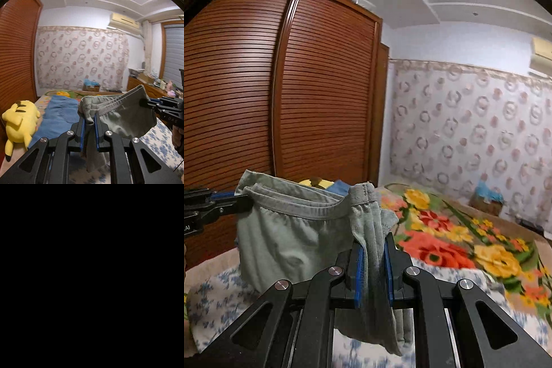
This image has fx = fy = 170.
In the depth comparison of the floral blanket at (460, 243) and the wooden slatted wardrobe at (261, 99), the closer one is the wooden slatted wardrobe.
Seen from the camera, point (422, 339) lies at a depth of 4cm.
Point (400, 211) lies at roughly 109cm from the camera.
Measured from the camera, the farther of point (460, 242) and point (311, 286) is point (460, 242).
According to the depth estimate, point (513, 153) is 140cm from the camera.
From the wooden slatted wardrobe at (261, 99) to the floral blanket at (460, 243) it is 121cm.
